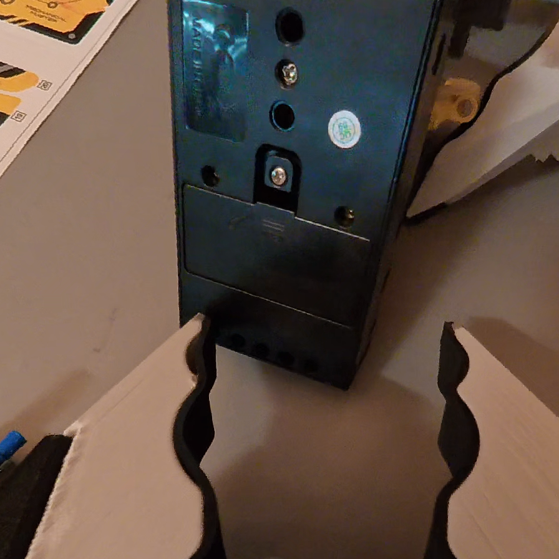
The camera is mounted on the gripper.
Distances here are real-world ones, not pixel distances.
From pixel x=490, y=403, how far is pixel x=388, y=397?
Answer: 6.7 centimetres.
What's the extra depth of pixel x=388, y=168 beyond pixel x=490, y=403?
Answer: 2.1 centimetres.
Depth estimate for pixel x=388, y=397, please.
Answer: 16.1 centimetres.
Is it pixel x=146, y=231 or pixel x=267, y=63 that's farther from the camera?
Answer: Pixel x=146, y=231.
